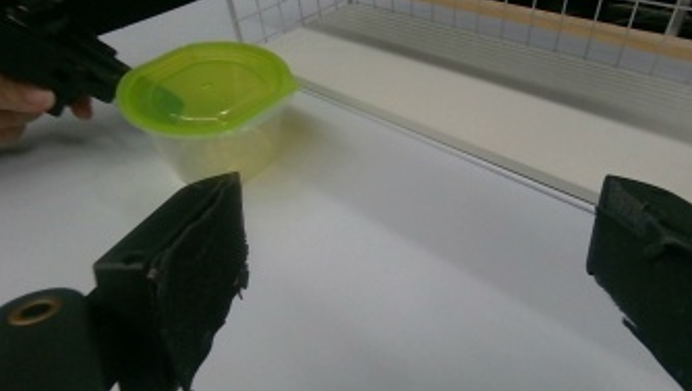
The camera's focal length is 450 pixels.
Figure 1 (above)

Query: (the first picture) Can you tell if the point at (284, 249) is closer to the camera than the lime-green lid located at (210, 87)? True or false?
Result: True
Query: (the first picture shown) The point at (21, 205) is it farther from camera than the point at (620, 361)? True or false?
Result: True
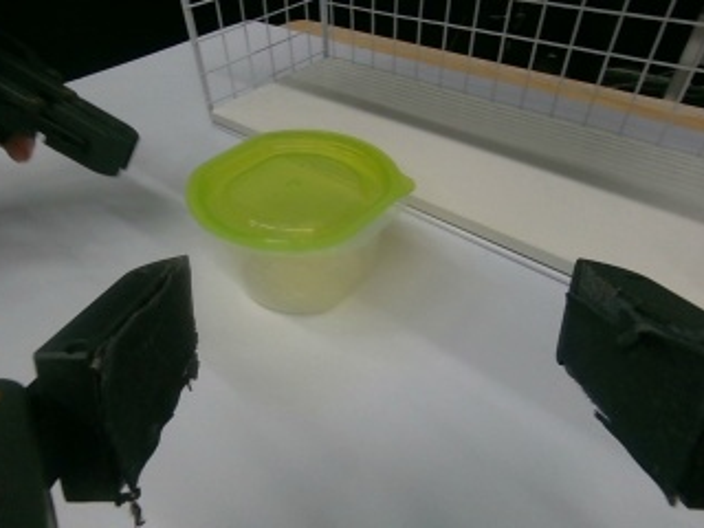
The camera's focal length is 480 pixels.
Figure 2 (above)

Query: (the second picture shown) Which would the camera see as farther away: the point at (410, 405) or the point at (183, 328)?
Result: The point at (410, 405)
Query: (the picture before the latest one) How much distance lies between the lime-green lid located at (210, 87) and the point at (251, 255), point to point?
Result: 13.4 cm
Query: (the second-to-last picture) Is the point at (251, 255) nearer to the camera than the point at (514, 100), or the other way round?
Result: The point at (251, 255)
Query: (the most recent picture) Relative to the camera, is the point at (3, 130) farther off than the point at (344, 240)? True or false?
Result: True
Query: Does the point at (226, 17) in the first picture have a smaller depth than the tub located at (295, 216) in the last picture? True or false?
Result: False
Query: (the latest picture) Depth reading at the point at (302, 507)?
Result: 18.3 cm
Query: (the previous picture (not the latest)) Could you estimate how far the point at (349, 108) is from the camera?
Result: 36.1 cm
